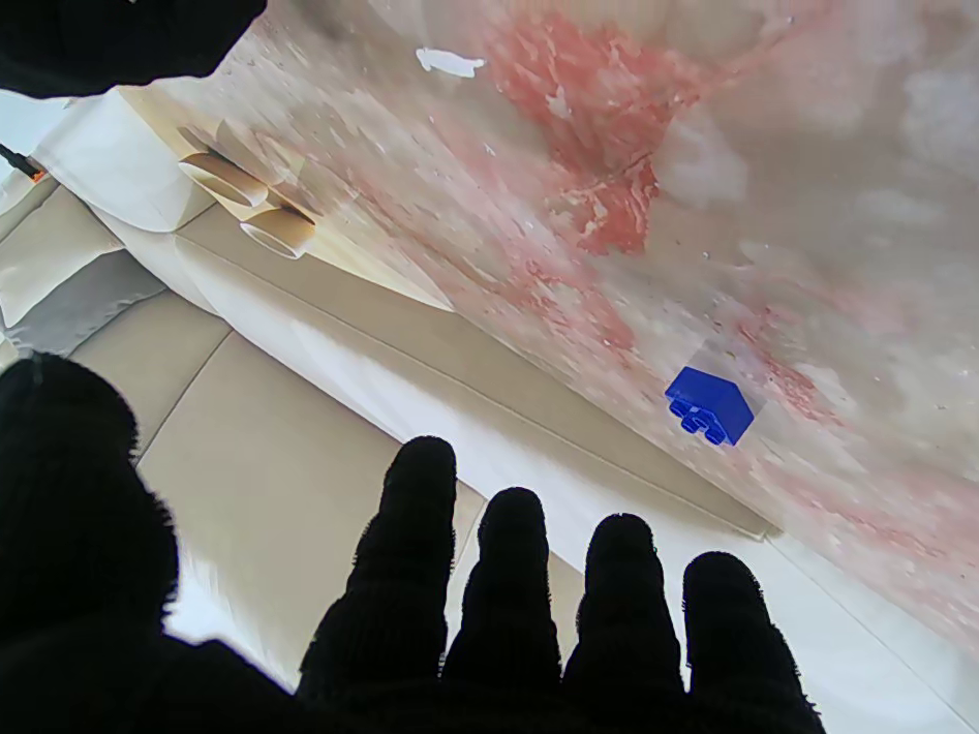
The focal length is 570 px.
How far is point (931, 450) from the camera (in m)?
0.203
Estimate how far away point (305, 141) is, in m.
0.417
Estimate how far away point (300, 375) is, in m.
0.593
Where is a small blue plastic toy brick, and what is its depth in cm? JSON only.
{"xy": [707, 401], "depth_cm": 27.0}
